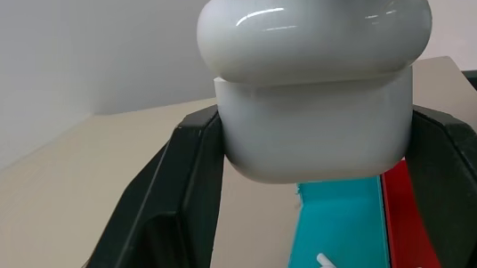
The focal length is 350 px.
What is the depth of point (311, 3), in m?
0.070
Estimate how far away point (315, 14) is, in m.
0.070
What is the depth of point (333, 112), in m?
0.082
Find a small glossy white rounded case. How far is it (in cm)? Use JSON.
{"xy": [310, 61], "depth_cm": 7.1}
